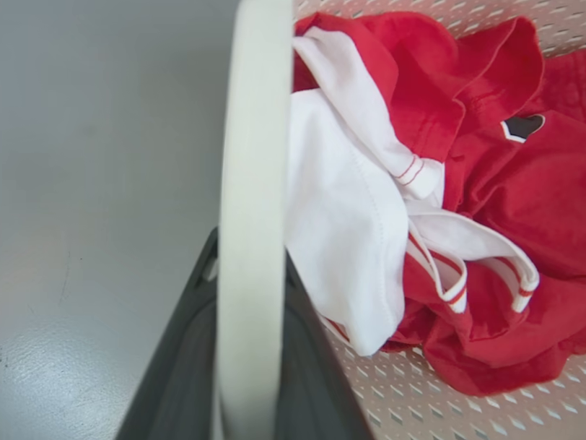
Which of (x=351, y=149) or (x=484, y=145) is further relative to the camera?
(x=484, y=145)

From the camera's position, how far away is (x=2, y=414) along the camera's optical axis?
7.15 inches

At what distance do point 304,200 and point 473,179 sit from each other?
0.103 metres

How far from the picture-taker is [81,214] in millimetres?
185

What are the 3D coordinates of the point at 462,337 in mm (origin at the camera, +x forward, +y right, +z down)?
(166, 72, 51)

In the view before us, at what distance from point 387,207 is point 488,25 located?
0.347 feet

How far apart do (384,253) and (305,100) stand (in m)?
0.070

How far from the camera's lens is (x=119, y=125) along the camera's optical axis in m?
0.185

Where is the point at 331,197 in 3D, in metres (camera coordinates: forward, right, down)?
(0.149, 0.015, -0.009)

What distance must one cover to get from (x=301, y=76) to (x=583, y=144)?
6.20 inches

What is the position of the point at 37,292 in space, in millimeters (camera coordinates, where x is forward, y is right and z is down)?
(182, -146, 42)

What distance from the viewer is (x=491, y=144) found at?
0.197 metres

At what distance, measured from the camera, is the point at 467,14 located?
173 millimetres

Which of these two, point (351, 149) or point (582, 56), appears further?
point (582, 56)

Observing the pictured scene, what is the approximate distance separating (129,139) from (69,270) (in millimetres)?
84

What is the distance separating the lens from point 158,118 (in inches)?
7.55

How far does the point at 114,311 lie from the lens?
0.661 feet

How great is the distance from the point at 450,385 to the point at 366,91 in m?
0.157

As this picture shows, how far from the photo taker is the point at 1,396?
181mm

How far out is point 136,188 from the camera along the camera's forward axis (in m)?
0.194
